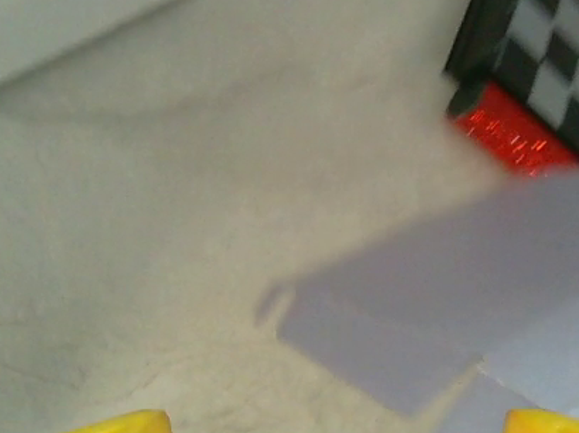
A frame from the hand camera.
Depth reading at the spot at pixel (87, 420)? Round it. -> Approximately 30 cm.
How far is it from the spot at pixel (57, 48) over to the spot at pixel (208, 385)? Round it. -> Approximately 20 cm.
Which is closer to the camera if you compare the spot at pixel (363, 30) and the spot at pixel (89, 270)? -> The spot at pixel (89, 270).
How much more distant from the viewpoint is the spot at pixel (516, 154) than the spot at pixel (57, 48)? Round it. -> Approximately 13 cm.
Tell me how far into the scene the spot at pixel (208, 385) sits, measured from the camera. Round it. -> Approximately 33 cm.
